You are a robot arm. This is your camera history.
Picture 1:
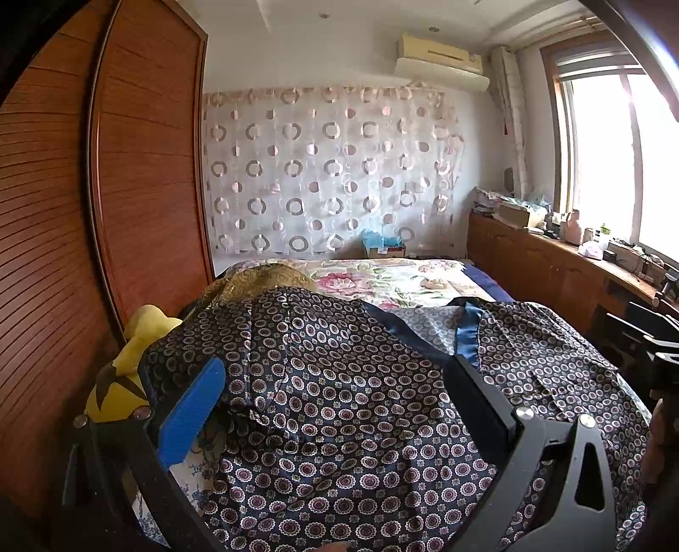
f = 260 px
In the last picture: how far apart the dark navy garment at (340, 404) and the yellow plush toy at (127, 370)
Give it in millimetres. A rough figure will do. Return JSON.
{"answer_mm": 431}
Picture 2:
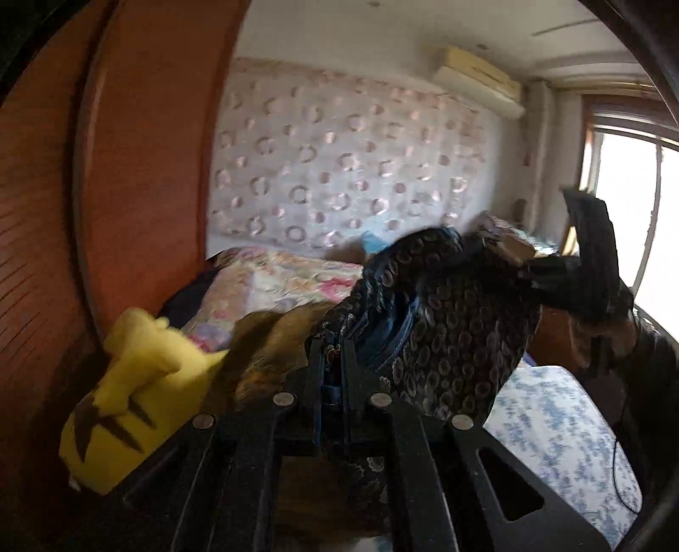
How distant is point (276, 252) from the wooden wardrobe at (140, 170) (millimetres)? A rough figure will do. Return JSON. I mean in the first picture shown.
{"answer_mm": 1556}
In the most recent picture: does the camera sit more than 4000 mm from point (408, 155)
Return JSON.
{"answer": false}
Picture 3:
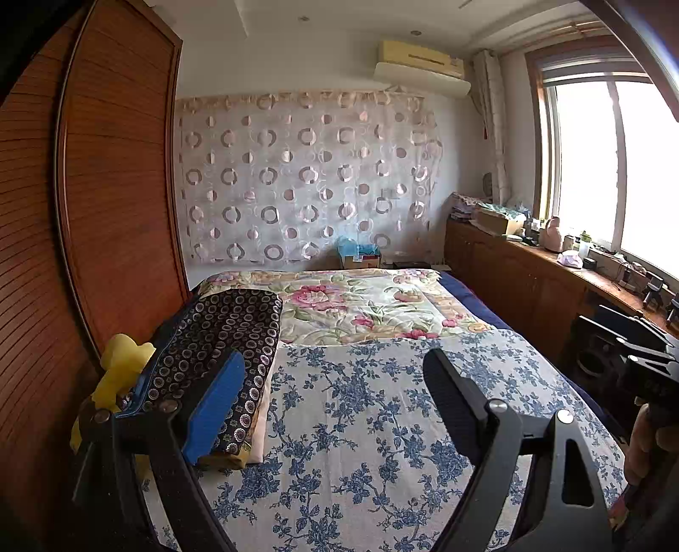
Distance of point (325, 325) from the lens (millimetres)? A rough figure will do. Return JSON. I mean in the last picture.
{"answer_mm": 1000}
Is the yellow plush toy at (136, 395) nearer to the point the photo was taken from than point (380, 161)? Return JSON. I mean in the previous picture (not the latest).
{"answer": true}
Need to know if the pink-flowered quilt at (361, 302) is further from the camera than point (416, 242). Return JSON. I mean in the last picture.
{"answer": false}
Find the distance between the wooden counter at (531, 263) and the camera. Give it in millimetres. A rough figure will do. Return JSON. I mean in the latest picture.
{"answer_mm": 1274}
